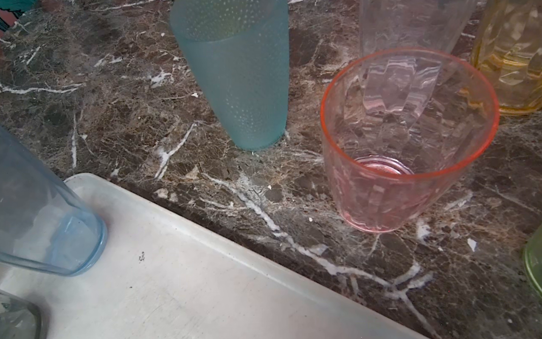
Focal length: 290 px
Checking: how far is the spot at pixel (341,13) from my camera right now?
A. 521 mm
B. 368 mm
B. 368 mm
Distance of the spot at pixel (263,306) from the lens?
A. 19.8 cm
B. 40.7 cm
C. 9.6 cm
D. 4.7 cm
A. 19.8 cm
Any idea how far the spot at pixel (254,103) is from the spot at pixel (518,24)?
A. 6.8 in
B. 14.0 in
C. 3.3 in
A. 6.8 in
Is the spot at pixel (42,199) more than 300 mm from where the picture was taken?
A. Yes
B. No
B. No
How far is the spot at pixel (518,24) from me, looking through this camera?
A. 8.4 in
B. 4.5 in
A. 8.4 in
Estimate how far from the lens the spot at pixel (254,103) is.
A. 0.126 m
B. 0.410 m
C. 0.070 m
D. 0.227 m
D. 0.227 m
